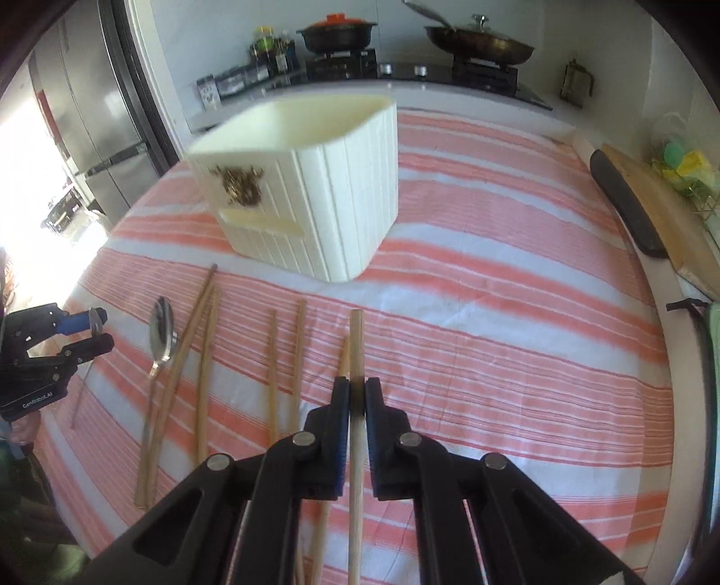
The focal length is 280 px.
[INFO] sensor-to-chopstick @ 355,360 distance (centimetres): 12.6
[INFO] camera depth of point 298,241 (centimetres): 20.5
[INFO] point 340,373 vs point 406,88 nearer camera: point 340,373
